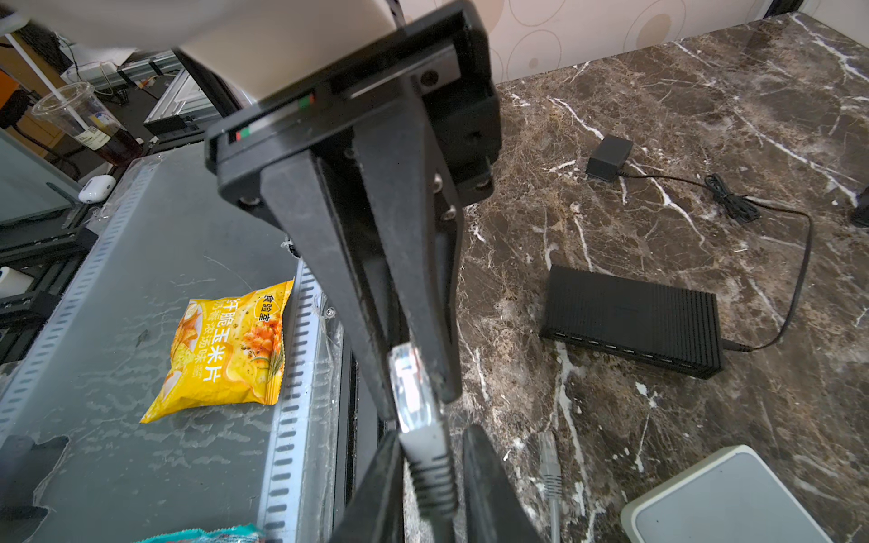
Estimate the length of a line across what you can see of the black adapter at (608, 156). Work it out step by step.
Physical span ≈ 5.5 cm
Opposite edges: (598, 178), (619, 137)
Span in the image = √((619 − 598)² + (178 − 137)²) = 46 px
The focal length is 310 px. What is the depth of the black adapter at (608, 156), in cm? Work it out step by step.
Depth = focal length × physical span ÷ span in the image = 310 × 5.5 ÷ 46 = 37.1 cm
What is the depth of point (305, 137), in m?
0.091
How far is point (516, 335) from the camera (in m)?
0.309
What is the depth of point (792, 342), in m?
0.267
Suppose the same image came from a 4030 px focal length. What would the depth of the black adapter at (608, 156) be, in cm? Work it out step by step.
Depth = focal length × physical span ÷ span in the image = 4030 × 5.5 ÷ 46 = 481.8 cm
